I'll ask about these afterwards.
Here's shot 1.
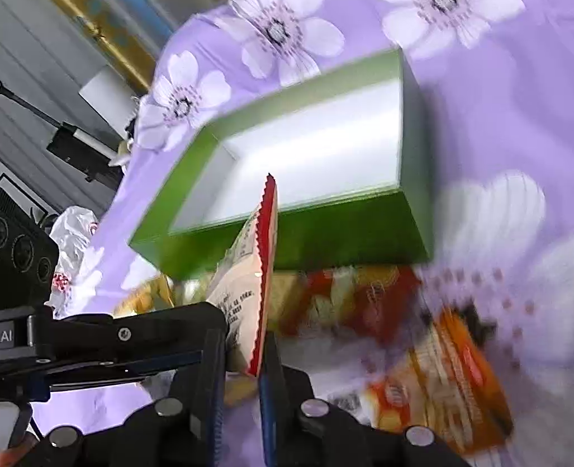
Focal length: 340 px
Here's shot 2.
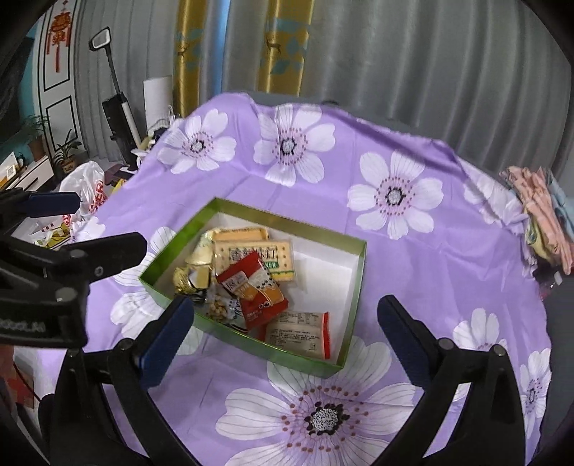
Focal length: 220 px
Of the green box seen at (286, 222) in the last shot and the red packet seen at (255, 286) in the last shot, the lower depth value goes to the red packet.
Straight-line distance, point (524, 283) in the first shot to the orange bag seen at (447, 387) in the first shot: 9 centimeters.
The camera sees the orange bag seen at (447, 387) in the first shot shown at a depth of 12 centimeters.
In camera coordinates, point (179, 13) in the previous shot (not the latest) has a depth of 95 centimeters.
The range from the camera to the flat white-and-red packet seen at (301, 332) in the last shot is 27 centimeters.
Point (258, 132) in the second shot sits 54 centimeters from the camera.
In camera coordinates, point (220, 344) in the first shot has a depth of 10 centimeters.
